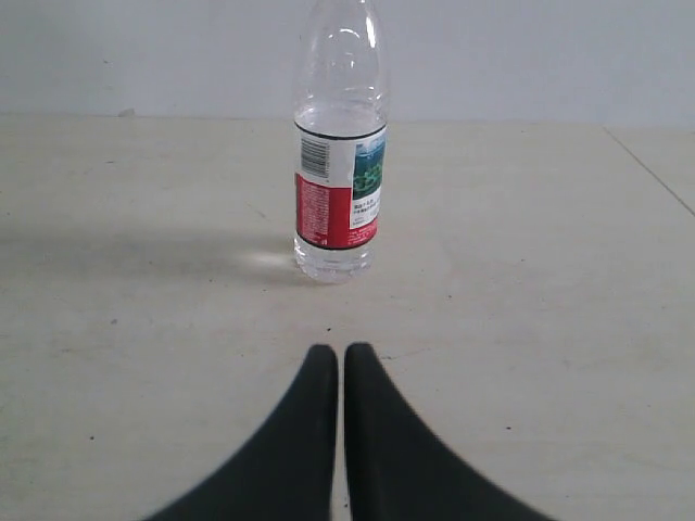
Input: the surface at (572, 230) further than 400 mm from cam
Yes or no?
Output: Yes
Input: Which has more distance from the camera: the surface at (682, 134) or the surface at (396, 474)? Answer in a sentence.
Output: It would be the surface at (682, 134).
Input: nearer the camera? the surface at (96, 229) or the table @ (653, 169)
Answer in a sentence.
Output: I'd say the surface at (96, 229).
